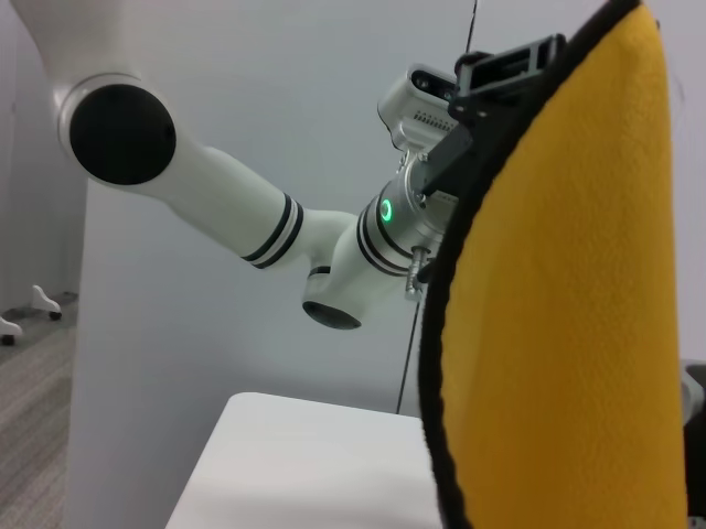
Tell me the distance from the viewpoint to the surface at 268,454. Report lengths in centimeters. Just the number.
67.8
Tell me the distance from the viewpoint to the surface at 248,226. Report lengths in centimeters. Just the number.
48.2
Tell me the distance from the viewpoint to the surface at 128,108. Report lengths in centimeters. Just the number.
40.6
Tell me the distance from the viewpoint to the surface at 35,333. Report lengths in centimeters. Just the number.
311.2
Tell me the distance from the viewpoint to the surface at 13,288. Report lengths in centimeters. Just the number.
326.0
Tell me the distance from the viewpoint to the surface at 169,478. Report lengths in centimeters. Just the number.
86.0
